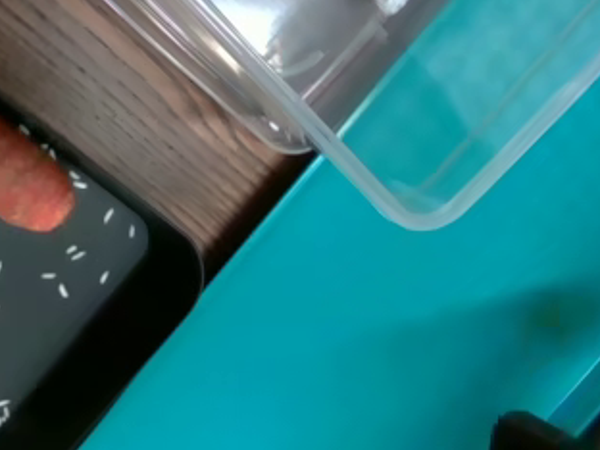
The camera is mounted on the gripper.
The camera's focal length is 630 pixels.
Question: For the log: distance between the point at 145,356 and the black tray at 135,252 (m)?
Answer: 0.045 m

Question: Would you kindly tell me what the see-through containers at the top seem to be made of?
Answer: They seem to be made of clear plastic.

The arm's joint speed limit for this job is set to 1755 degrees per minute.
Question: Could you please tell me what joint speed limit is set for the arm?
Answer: The joint speed limit is 1755 degrees per minute.

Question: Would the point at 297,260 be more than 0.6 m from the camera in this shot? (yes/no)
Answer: No

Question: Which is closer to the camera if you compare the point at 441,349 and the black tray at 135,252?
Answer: The black tray

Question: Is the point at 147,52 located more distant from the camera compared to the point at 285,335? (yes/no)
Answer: No

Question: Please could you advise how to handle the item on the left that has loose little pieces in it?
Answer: Keep it level and move it slowly.

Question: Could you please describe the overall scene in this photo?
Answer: The view looks down on a wood-grain surface partly covered by a flat turquoise area. Clear containers sit at the top, and a dark tray on the left holds small white grain-like pieces and a reddish-orange item. Part of a dark object shows at the bottom right edge.

